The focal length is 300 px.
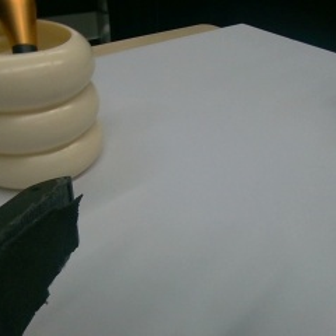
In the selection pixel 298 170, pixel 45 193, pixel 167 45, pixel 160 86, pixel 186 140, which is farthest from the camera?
pixel 167 45

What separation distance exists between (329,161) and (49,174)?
0.811 feet

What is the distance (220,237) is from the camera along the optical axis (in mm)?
207

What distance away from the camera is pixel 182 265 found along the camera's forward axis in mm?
190

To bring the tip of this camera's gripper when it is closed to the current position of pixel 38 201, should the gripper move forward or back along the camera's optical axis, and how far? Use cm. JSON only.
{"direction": "back", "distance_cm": 3.7}

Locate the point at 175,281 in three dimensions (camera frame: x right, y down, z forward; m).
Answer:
(0.005, 0.068, 0.181)

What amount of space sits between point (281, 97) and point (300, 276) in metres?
0.262

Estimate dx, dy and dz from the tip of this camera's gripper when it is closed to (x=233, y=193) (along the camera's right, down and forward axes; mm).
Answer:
(32, 15, 130)

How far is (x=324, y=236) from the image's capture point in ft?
0.689

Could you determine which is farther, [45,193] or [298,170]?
[298,170]

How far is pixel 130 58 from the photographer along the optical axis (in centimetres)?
46.2

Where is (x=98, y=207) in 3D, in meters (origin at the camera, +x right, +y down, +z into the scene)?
(-0.049, 0.029, 0.225)

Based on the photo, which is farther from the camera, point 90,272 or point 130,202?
point 130,202

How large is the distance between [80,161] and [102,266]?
3.50 inches

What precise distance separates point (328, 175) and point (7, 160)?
0.848 ft

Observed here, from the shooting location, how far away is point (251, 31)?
2.010 feet

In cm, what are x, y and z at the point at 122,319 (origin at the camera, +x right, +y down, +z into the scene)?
(-2.4, 8.1, 16.4)

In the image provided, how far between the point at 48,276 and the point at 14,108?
150 millimetres

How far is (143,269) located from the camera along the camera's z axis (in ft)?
0.615

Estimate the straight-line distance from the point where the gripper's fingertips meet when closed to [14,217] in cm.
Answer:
6.9

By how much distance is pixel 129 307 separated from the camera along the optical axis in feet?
0.555

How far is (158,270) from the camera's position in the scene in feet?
0.612

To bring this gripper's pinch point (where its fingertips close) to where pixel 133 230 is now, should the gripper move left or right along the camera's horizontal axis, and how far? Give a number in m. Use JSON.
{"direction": "left", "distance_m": 0.044}

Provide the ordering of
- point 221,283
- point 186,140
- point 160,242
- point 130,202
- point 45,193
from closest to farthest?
point 45,193 < point 221,283 < point 160,242 < point 130,202 < point 186,140

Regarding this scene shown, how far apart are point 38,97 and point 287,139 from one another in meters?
0.234

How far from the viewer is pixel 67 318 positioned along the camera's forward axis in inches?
6.47

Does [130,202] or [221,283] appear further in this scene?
[130,202]
